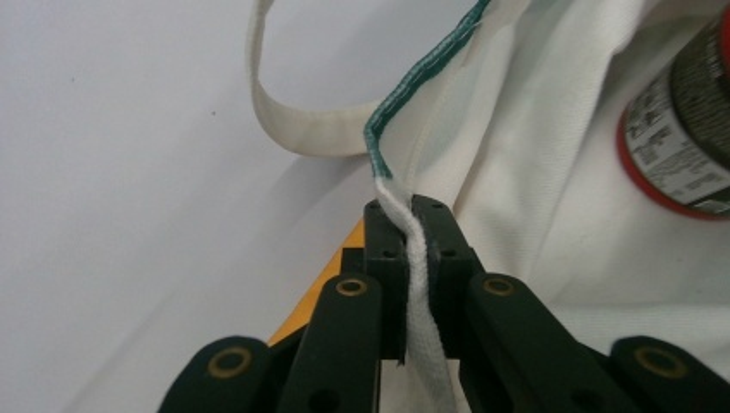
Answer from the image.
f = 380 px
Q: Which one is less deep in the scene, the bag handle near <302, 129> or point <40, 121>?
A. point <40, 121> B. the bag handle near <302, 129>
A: B
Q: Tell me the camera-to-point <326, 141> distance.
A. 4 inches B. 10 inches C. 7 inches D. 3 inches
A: C
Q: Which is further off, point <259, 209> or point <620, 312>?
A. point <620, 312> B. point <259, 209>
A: B
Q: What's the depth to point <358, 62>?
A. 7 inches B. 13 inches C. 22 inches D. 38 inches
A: A
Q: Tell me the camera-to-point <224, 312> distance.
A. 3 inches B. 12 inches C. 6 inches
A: C
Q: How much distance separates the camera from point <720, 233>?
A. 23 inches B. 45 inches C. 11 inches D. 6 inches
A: D
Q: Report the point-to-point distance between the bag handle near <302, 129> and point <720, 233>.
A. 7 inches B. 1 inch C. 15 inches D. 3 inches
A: A
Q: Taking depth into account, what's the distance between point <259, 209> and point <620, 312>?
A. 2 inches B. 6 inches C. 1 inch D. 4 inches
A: B
